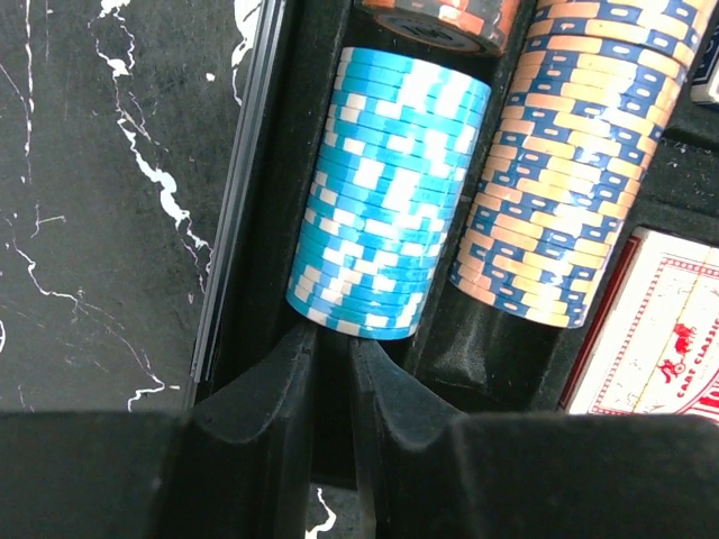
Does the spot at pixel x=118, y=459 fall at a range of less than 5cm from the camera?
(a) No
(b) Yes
b
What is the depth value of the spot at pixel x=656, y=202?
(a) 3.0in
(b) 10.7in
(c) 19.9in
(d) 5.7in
d
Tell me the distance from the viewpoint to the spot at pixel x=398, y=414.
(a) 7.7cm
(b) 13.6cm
a
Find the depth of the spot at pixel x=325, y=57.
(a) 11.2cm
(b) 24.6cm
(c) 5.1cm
a
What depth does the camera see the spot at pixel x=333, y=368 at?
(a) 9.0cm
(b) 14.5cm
b
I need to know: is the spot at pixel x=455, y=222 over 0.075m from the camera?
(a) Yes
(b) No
a
